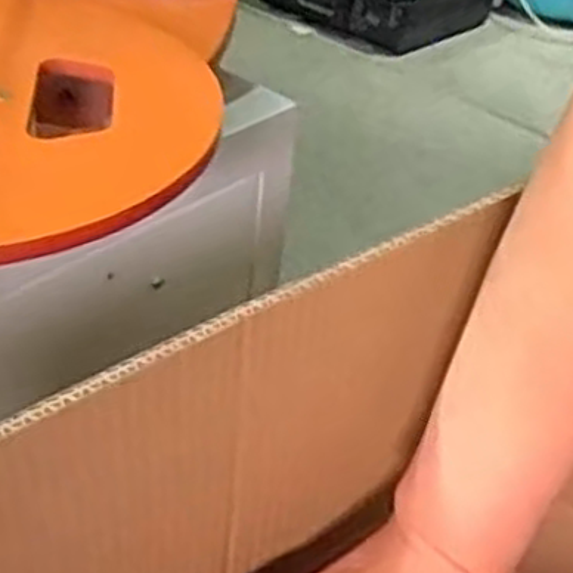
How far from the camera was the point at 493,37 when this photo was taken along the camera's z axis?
1842 millimetres

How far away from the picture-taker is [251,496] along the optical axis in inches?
17.71

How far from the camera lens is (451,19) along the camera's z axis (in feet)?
5.98

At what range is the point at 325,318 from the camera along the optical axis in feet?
1.38

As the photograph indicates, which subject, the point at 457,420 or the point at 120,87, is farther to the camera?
the point at 120,87

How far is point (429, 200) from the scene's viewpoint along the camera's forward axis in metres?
1.52

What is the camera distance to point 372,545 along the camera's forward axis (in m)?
0.46

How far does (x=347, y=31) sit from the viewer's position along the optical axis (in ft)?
5.83

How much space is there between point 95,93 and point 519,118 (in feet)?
3.80

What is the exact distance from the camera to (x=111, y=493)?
37.8cm

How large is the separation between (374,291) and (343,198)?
104.4 cm

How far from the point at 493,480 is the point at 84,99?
305 mm

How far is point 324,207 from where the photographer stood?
1457 millimetres

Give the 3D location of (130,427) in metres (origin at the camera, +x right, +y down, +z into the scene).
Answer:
(-0.057, 0.051, 0.365)

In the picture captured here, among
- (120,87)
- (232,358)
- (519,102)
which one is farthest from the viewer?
(519,102)

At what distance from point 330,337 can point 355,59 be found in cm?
138.3

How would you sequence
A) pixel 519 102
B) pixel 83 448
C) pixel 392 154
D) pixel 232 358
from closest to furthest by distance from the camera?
pixel 83 448
pixel 232 358
pixel 392 154
pixel 519 102

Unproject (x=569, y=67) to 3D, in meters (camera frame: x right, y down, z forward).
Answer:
(0.462, -0.361, 1.764)

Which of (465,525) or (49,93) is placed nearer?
(465,525)

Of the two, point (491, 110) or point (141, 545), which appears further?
point (491, 110)

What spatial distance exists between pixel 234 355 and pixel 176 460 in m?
0.05

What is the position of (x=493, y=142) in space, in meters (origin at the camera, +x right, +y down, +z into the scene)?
(0.304, -0.213, 1.567)

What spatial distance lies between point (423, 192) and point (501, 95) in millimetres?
277
